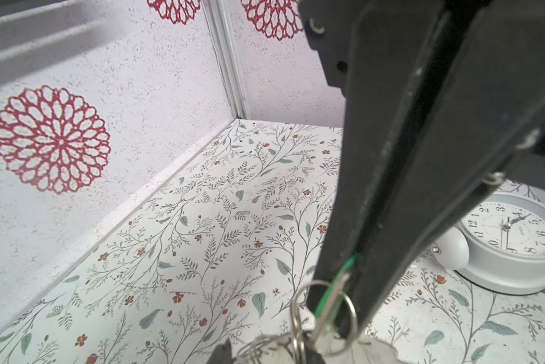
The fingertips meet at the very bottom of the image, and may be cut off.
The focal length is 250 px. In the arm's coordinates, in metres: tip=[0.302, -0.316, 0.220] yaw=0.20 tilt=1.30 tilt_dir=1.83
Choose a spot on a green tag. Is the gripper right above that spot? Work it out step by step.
Green tag: pixel (343, 274)
Where the gripper would land: below the image
Offset right in the image ≈ 0.029 m
Offset up in the image ≈ 0.003 m
Image right, in the arm's axes = (cos(yaw), sin(yaw)) = (cos(0.20), sin(0.20)) = (0.980, 0.199)
Image up, in the arm's axes = (-sin(yaw), cos(yaw)) = (-0.199, 0.980)
Move = offset right × image right + offset up × image up = 0.029 × (0.980, 0.199) + 0.003 × (-0.199, 0.980) = (0.028, 0.009) m
Target = tip + move = (0.302, -0.316) + (0.028, 0.009) = (0.330, -0.307) m
Distance to move = √(0.028² + 0.009²) = 0.029 m
Lined up (within 0.02 m)? 0.029 ≥ 0.02, so no
